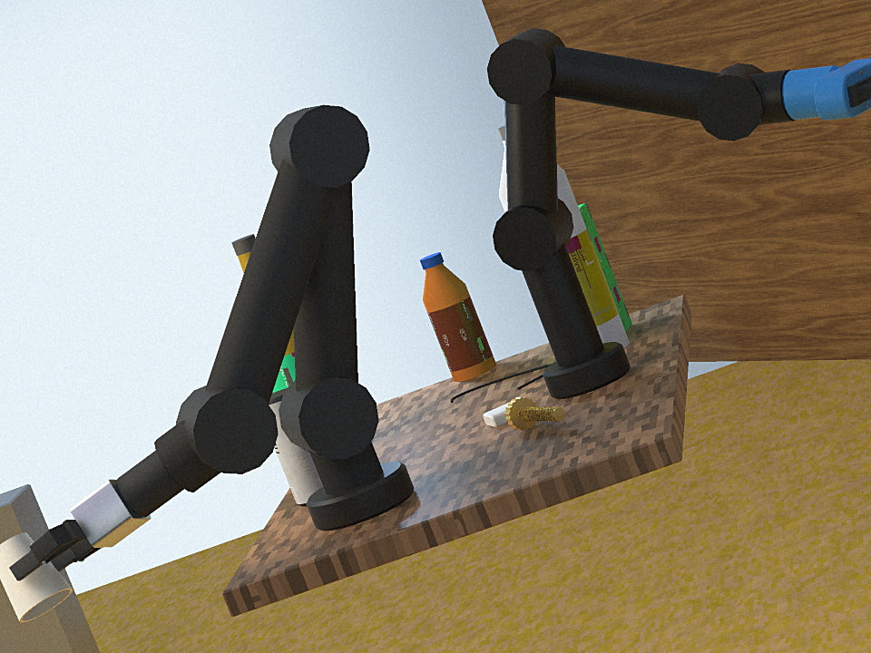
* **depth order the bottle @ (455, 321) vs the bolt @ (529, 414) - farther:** the bottle
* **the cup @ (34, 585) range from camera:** 2.9 m
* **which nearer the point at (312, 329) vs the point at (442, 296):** the point at (312, 329)
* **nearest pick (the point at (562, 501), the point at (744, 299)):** the point at (562, 501)
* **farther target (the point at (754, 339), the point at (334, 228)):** the point at (754, 339)
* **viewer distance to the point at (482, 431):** 3.2 m
